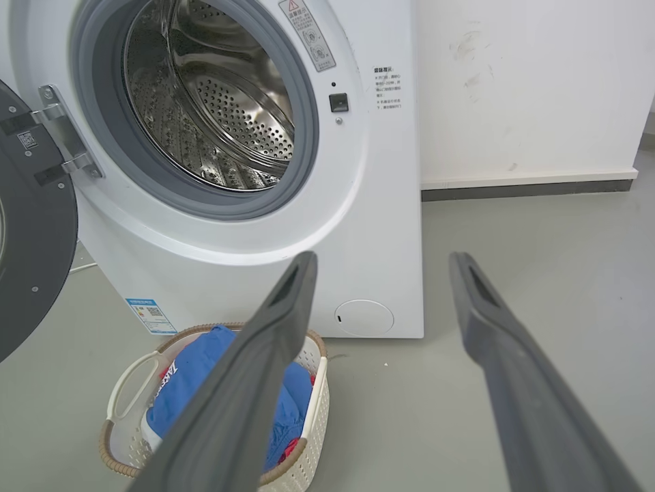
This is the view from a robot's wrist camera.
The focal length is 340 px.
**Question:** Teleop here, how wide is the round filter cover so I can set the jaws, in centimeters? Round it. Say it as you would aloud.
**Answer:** Eleven centimetres

